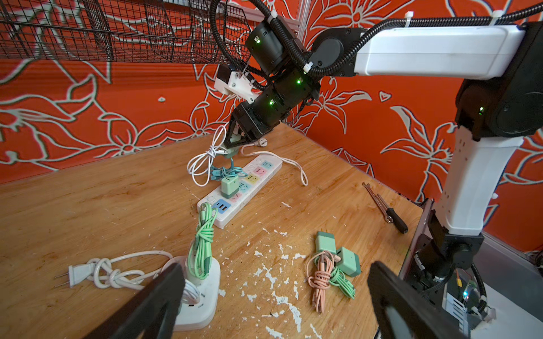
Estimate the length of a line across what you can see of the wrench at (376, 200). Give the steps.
Physical size ≈ 15.7 cm
Opposite edges: (364, 182), (391, 222)
Size in pixels = sqrt((391 - 364)^2 + (222 - 182)^2) = 48 px
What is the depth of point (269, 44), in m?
0.290
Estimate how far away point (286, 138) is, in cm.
84.6
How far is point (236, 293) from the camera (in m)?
0.345
